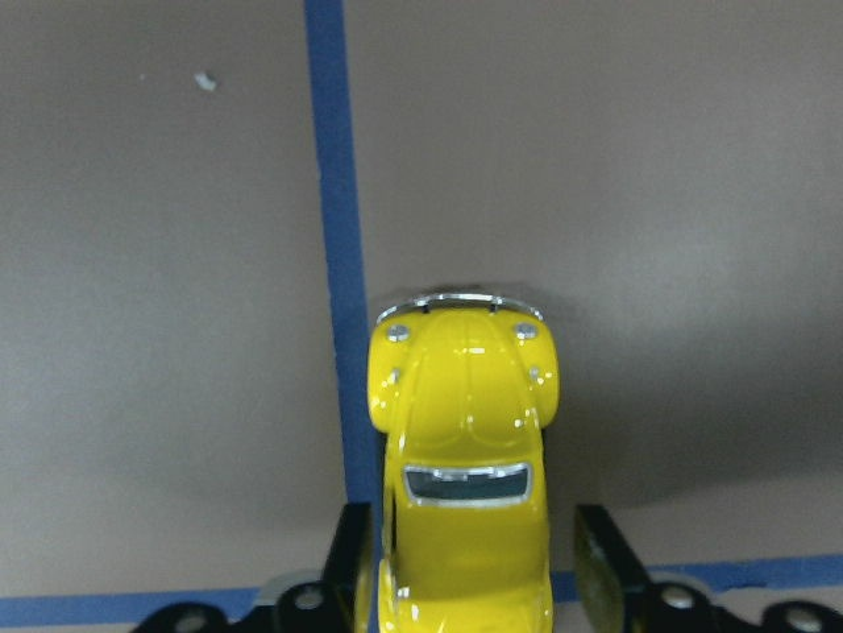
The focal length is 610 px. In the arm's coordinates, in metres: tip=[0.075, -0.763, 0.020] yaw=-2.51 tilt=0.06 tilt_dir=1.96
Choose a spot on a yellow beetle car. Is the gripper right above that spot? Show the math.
Yellow beetle car: at (464, 368)
Where the gripper would land: (472, 537)
Error right in the picture ≈ -0.003 m
Error up in the picture ≈ 0.048 m
Picture right, in the arm's axes = (cos(yaw), sin(yaw)) = (cos(-2.51), sin(-2.51)) = (-0.807, -0.590)
Picture up, in the arm's axes = (-sin(yaw), cos(yaw)) = (0.590, -0.807)
Move = error right × picture right + error up × picture up = -0.003 × (-0.807, -0.590) + 0.048 × (0.590, -0.807) = (0.031, -0.037) m
Goal = tip + move = (0.075, -0.763) + (0.031, -0.037) = (0.106, -0.800) m
Length of the move = √(0.031² + (-0.037)²) = 0.048 m
Lined up (within 0.02 m)? 0.048 ≥ 0.02, so no
